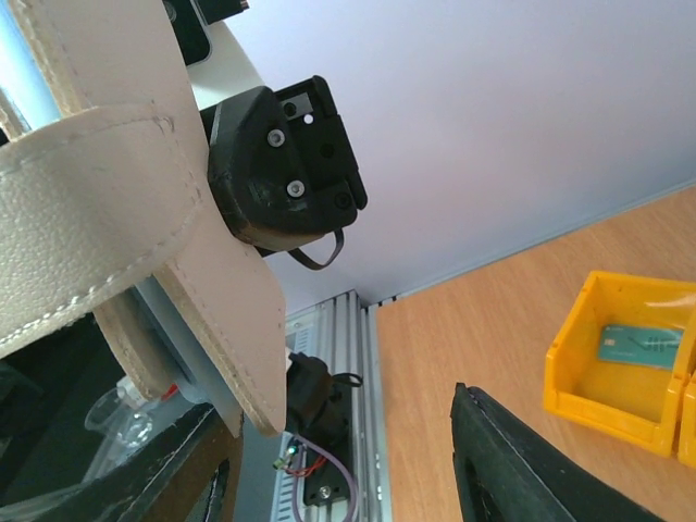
further back: point (54, 384) or point (479, 310)	point (54, 384)
point (452, 64) camera distance	63 cm
farther of point (359, 134) and point (307, 203)	point (359, 134)
range to point (412, 53)	62 cm
point (679, 102) distance from viewpoint	66 cm
